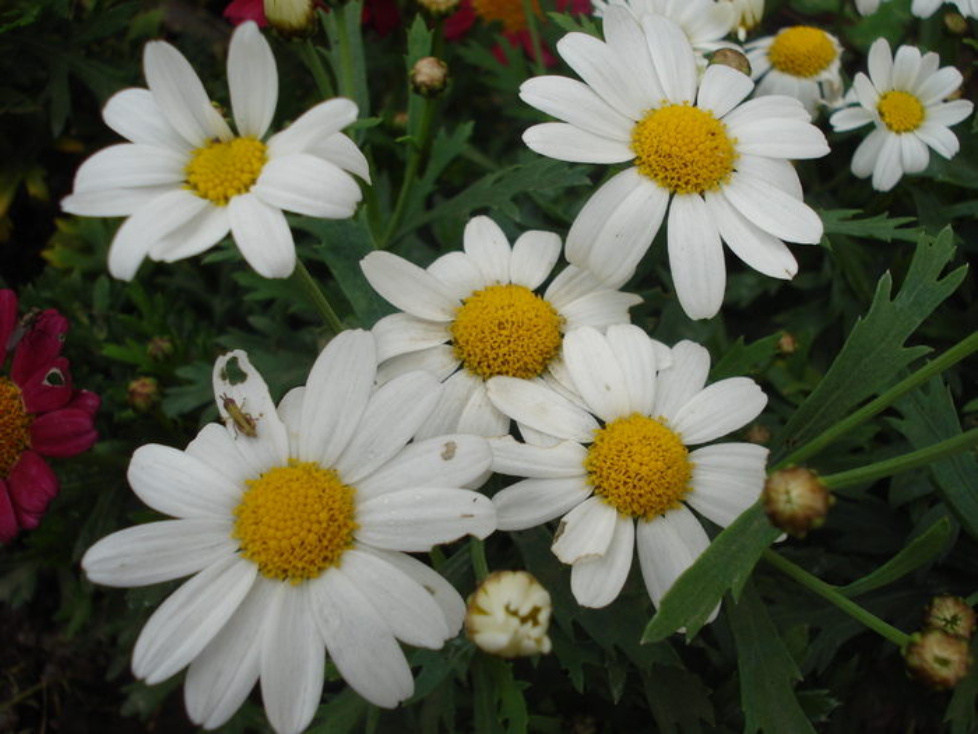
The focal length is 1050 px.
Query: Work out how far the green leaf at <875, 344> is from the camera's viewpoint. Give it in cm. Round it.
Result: The range from the camera to the green leaf at <875, 344> is 15 cm.
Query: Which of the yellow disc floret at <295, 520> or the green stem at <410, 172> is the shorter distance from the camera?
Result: The nearer to the camera, of the yellow disc floret at <295, 520> and the green stem at <410, 172>, is the yellow disc floret.
